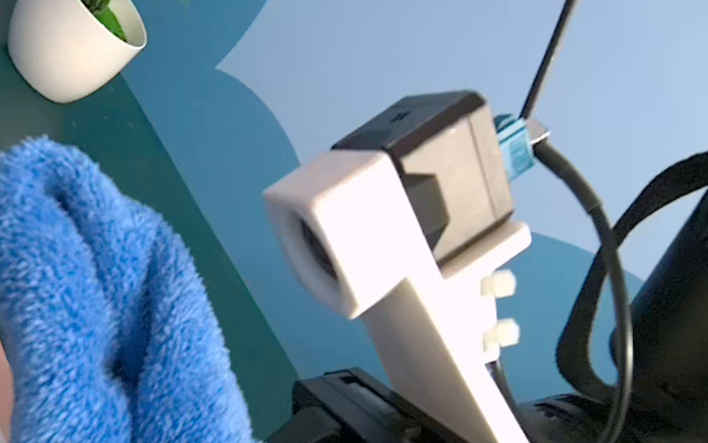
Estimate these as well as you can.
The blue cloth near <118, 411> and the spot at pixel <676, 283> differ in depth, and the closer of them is the blue cloth near <118, 411>.
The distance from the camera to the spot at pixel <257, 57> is 566 mm.
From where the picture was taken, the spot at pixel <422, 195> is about 133 mm away.
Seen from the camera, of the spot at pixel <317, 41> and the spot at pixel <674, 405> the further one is the spot at pixel <317, 41>.
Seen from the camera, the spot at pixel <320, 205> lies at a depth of 124 mm.
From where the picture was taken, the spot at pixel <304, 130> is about 566 mm away.
